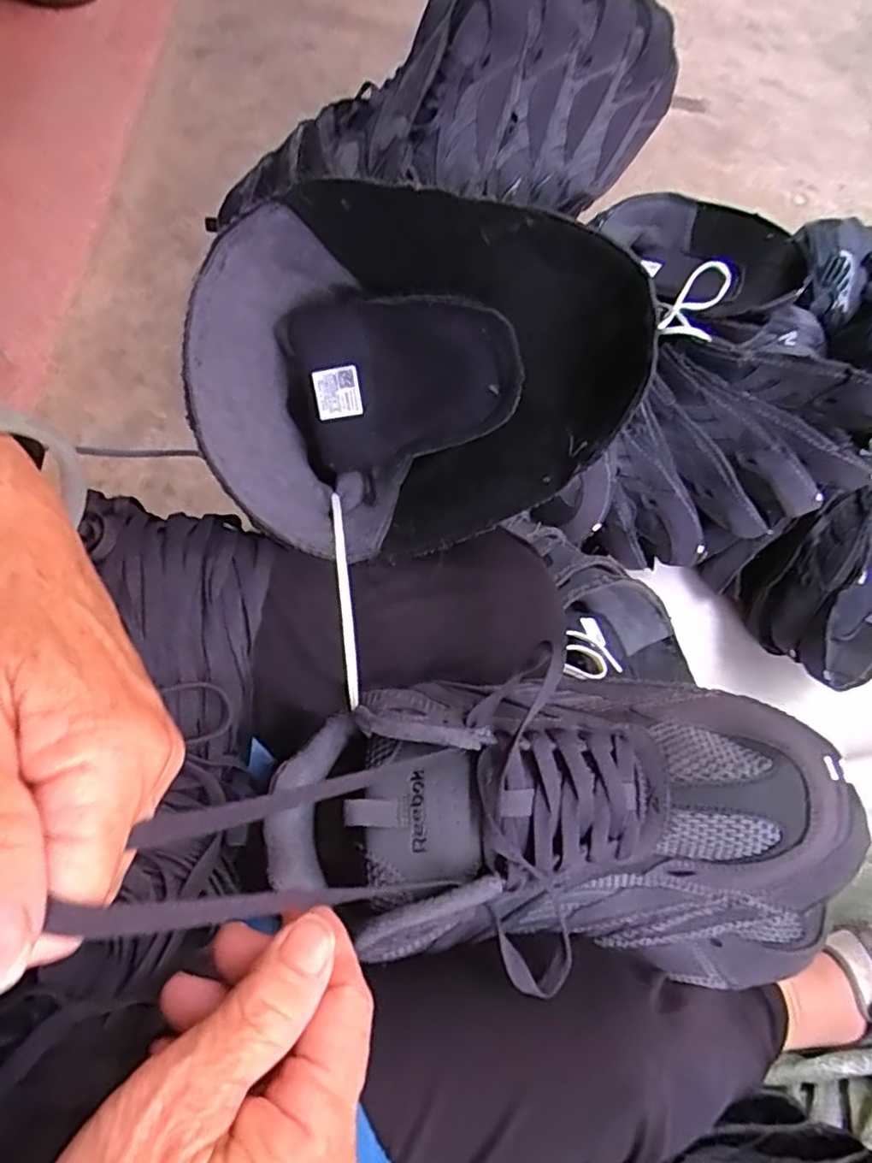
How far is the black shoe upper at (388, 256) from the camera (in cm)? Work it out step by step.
Edges: (181, 362), (656, 362)
Actual span ≈ 23.7 cm
Span in pixels = 656 - 181 = 475 px
Focal length ≈ 670 px
Depth = focal length × actual span / span in pixels = 670 × 23.7 / 475 = 33.4 cm
